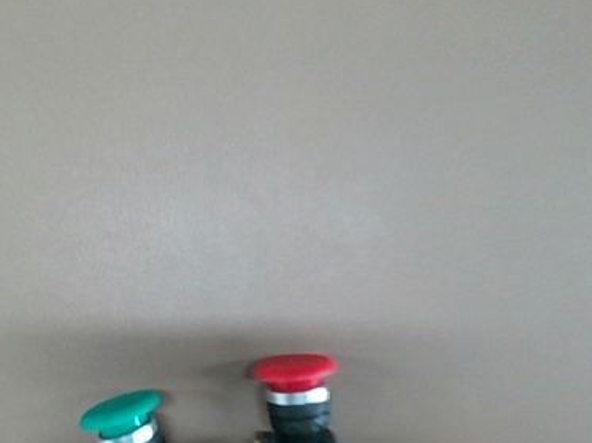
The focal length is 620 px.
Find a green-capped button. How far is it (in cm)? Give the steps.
Pixel: (124, 413)
Opposite edges: (85, 429), (159, 400)
Size in pixels = sqrt((159 - 85)^2 + (429 - 400)^2) = 79 px
True size ≈ 3.5 cm
Depth = focal length * true size / size in pixels = 620 * 3.5 / 79 = 27.5 cm
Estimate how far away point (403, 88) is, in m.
0.302
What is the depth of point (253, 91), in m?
0.304
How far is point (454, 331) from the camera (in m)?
0.305
